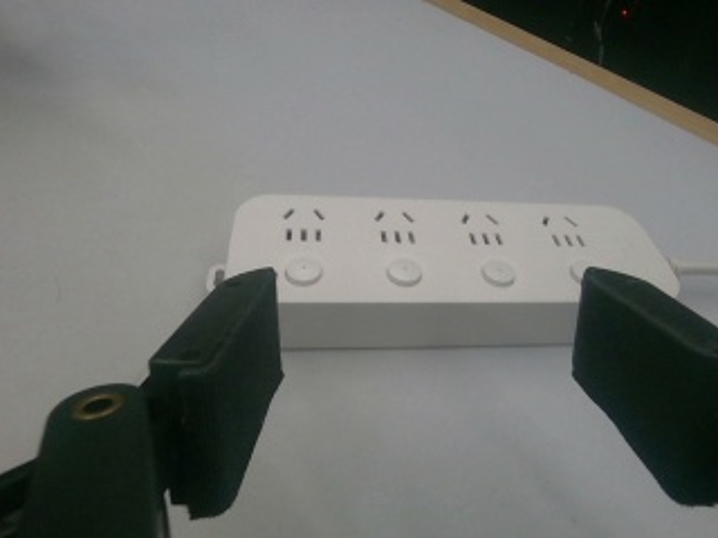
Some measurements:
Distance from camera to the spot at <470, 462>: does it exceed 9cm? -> yes
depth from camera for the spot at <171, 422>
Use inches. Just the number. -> 2.7
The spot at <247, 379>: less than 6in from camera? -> yes
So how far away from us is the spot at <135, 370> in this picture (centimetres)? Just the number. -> 19.5
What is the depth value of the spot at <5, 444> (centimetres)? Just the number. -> 17.1
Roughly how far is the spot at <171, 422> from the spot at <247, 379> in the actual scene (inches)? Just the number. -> 0.6
